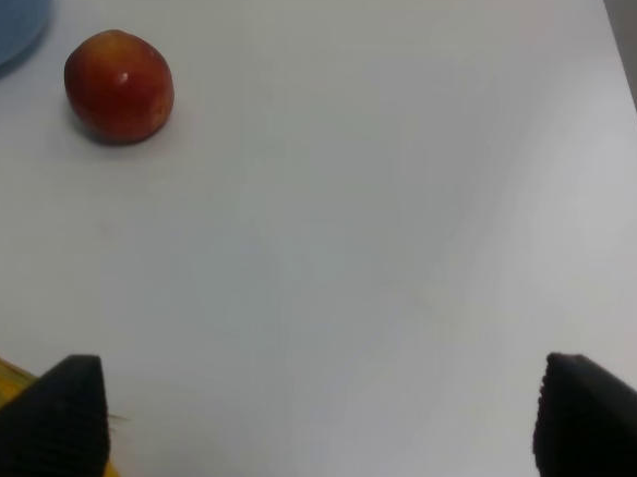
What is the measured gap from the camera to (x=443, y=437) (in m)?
0.351

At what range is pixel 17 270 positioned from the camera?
421 millimetres

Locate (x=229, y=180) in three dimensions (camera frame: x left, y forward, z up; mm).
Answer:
(63, 467, 42)

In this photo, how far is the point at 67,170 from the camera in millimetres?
476

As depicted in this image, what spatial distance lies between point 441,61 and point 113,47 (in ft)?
0.848

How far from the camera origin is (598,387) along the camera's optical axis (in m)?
0.104

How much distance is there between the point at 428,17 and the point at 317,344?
33.6cm

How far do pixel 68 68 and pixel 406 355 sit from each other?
11.89 inches

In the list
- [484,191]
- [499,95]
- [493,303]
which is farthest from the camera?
[499,95]

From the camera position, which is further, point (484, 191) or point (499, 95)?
point (499, 95)

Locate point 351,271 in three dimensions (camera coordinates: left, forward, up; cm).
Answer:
(-2.1, 41.7, -2.1)

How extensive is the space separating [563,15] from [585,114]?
127mm

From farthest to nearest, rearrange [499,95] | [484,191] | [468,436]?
[499,95] > [484,191] > [468,436]

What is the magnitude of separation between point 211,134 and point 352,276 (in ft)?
0.546

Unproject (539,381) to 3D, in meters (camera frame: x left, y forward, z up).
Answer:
(-0.123, 0.370, -0.080)

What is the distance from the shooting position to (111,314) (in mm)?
400

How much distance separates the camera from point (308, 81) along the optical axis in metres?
0.532

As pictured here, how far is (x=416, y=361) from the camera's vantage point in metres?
0.378

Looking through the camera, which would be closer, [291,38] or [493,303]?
[493,303]

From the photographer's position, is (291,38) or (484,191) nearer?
(484,191)

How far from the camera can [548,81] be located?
20.74 inches

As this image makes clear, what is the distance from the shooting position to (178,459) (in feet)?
1.132

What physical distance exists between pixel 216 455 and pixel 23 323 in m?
0.148
